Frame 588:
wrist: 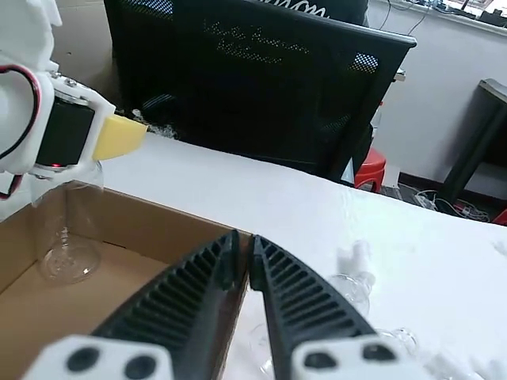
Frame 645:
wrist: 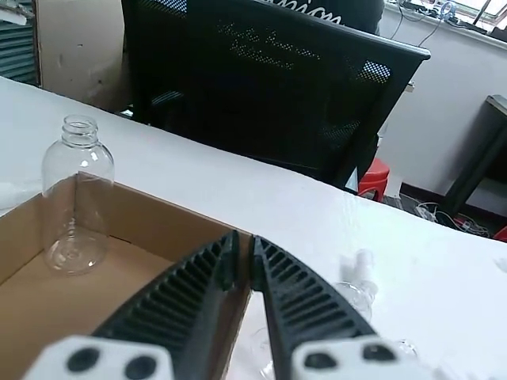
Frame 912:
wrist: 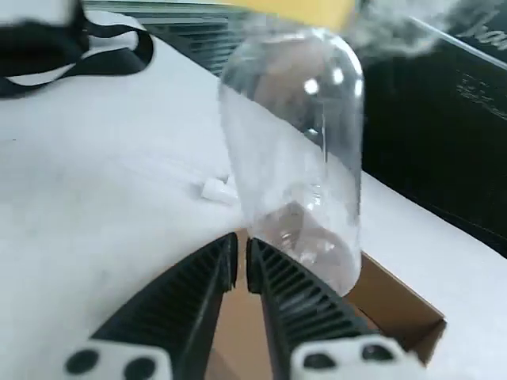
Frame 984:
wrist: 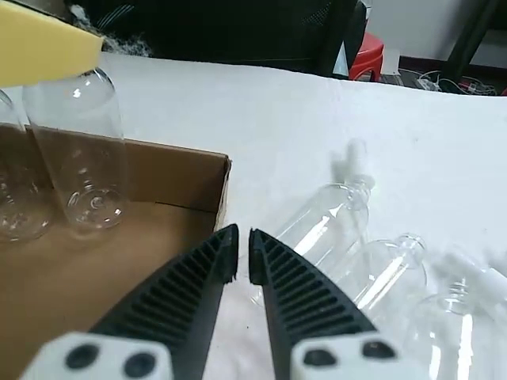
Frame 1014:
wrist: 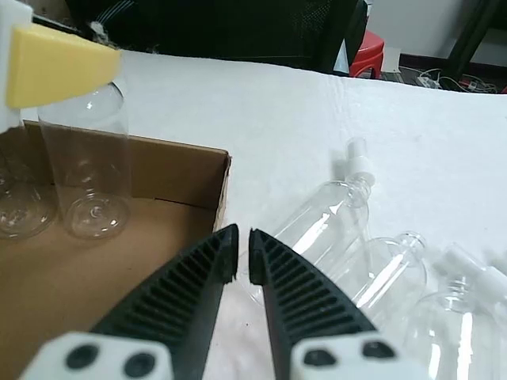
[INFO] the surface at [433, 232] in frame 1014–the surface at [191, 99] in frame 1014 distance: 0.259 meters
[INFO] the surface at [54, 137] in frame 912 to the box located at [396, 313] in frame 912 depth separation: 0.064 meters
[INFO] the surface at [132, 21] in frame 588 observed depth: 0.559 meters
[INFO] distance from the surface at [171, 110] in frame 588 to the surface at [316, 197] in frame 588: 0.337 meters
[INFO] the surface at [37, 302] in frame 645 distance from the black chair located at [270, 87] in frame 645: 0.458 meters
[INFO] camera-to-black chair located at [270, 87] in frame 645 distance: 0.586 meters
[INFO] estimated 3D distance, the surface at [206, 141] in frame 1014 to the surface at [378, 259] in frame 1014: 0.178 meters
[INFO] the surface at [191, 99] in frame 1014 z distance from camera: 0.373 meters
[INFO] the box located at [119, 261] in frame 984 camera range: 0.235 meters
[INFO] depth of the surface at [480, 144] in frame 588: 1.687 meters
